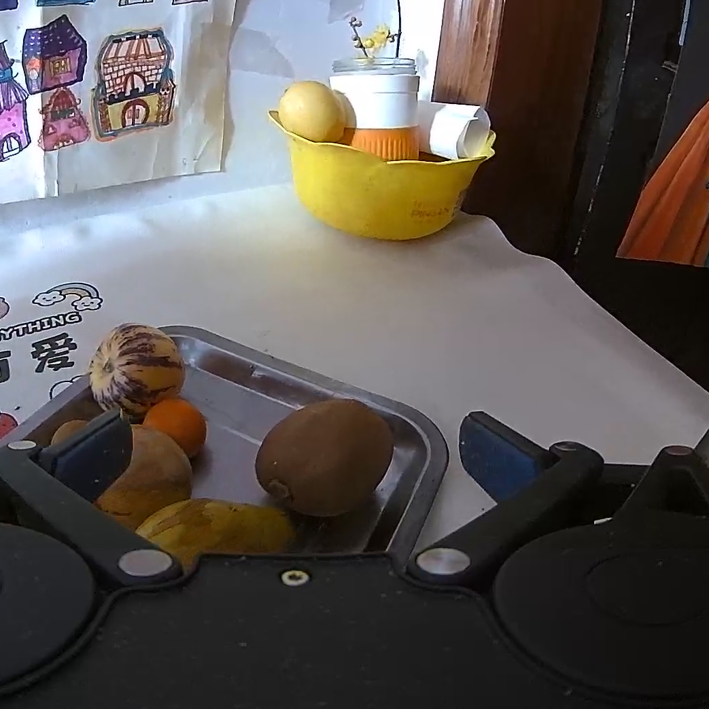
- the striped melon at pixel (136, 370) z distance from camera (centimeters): 24.5
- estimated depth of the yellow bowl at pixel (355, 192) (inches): 16.4
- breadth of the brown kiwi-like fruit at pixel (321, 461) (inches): 2.0
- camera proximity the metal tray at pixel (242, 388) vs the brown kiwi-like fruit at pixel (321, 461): brown kiwi-like fruit
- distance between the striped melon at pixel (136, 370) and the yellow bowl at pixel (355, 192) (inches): 9.7
